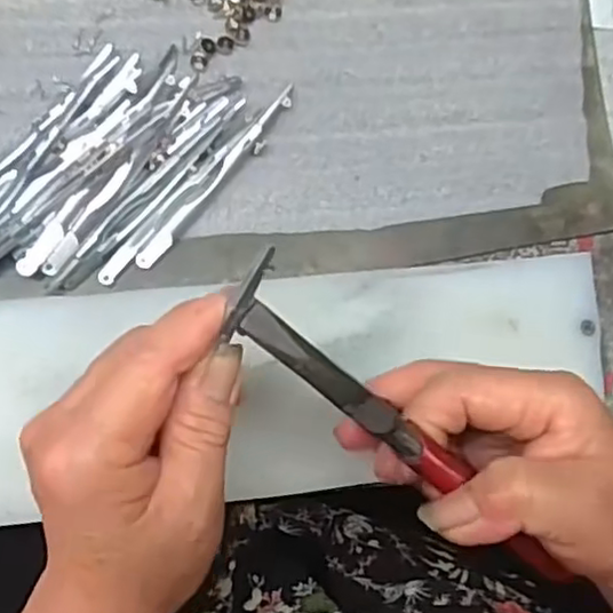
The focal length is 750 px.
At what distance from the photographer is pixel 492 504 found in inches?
8.93

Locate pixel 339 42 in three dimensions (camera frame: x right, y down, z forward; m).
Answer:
(0.015, -0.118, 0.368)

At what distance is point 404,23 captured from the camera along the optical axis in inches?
14.69

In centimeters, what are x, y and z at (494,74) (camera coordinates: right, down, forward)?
(8.8, -10.5, 37.1)

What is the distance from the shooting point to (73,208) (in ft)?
1.064

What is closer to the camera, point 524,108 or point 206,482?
point 206,482

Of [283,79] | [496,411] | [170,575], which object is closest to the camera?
[170,575]

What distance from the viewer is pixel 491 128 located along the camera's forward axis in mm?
365

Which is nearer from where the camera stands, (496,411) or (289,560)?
(496,411)

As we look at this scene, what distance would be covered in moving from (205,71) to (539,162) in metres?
0.158

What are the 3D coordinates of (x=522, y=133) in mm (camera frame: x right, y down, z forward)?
(101, -78, 365)

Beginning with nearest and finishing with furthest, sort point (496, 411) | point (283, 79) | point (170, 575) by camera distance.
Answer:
1. point (170, 575)
2. point (496, 411)
3. point (283, 79)

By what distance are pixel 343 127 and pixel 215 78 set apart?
0.061 metres

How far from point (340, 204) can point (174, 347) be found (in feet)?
0.501

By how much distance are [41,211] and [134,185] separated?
0.040 metres

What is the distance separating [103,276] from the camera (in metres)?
0.333

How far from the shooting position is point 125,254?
0.335 m

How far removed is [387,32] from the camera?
37.2 centimetres

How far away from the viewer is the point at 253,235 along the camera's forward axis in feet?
1.143

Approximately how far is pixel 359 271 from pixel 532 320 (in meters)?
0.082

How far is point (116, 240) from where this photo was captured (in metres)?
0.334

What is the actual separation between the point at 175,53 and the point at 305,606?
0.268 meters
